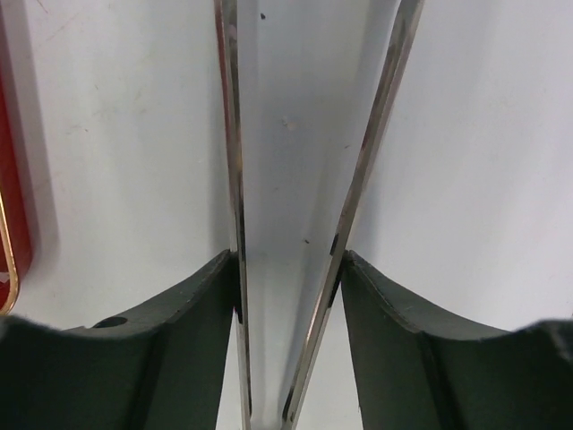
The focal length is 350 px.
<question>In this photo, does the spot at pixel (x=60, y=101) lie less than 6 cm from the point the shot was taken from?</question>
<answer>No</answer>
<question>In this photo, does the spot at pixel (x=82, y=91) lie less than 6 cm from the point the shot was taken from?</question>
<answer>No</answer>
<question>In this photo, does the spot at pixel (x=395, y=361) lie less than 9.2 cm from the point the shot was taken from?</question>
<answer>Yes</answer>
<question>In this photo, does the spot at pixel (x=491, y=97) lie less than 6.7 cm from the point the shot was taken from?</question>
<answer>No</answer>
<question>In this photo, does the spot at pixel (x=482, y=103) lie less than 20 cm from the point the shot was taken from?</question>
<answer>Yes</answer>
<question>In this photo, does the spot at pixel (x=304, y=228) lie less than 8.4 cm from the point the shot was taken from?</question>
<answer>No</answer>
